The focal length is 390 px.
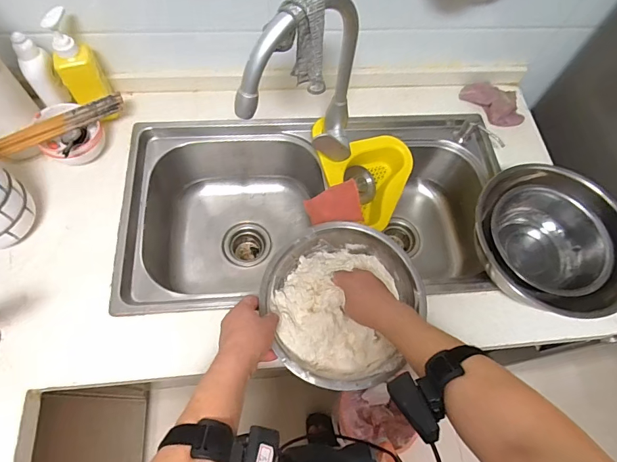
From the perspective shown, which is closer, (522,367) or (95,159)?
(95,159)

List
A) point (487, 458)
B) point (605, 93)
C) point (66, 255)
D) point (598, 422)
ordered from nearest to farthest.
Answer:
1. point (487, 458)
2. point (66, 255)
3. point (605, 93)
4. point (598, 422)

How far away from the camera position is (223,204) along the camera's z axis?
943mm

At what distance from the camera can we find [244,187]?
0.95 metres

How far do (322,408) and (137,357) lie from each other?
2.625 ft

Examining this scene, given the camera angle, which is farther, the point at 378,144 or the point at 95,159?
the point at 378,144

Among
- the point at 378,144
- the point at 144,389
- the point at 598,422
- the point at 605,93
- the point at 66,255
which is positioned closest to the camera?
the point at 66,255

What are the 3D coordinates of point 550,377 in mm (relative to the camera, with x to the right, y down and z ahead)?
(1124, 681, 1813)

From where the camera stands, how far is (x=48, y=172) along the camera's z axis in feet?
2.41

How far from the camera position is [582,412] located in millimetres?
1773

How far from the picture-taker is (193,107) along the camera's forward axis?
2.712 ft

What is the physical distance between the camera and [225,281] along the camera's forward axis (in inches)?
33.87

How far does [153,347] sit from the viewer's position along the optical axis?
628mm

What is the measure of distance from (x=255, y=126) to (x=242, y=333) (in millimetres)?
494

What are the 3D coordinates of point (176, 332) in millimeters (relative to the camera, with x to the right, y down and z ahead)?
(-219, 168, 643)

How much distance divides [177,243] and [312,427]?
791mm

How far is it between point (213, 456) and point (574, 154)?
3.807 feet

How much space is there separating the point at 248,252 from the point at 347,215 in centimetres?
30.0

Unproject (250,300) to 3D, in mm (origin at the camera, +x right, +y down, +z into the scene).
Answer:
(-82, 97, 540)

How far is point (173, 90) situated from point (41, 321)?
0.52 metres

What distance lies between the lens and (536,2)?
0.77 meters

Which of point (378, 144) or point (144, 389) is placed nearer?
point (378, 144)

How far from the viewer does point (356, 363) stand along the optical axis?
0.60 meters
